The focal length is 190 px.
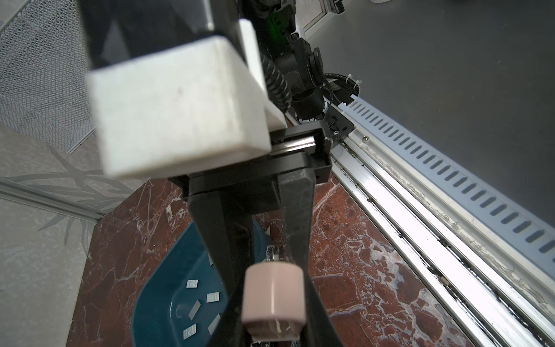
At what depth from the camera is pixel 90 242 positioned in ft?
2.096

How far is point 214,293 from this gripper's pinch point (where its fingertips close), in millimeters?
295

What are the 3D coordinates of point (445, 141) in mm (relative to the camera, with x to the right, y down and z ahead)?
(245, -42, 282)

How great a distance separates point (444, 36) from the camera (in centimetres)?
36.7

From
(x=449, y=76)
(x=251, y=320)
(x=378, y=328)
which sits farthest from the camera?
(x=449, y=76)

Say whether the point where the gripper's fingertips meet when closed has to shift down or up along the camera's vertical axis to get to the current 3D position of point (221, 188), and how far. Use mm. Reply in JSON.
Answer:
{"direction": "up", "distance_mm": 43}

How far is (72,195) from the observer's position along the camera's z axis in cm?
64.4

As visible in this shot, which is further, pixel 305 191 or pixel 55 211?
pixel 55 211

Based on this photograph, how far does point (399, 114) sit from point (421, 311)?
0.270m

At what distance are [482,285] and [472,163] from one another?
138mm

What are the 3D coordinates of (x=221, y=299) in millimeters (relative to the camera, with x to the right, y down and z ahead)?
(-92, 198, 325)

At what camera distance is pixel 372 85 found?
391mm

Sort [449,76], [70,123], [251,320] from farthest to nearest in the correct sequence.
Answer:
[70,123] > [449,76] > [251,320]

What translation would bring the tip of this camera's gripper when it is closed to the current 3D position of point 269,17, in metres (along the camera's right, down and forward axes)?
(-0.006, -0.187, 0.088)

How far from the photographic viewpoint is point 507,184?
23.1 cm

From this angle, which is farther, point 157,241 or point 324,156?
point 157,241

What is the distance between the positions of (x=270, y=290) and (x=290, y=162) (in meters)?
0.061

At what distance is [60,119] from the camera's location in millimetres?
444

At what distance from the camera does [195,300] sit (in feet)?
1.135

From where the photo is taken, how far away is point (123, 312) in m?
0.420

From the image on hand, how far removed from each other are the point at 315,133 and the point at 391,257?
22.2 centimetres

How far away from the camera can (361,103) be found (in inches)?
15.08

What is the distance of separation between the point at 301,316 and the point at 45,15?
630 millimetres

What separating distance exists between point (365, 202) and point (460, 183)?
0.116 meters

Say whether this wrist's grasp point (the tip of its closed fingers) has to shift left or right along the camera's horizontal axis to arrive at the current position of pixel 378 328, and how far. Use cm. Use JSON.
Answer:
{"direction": "right", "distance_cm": 11.9}

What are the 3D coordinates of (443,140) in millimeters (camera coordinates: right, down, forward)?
(244, -43, 284)
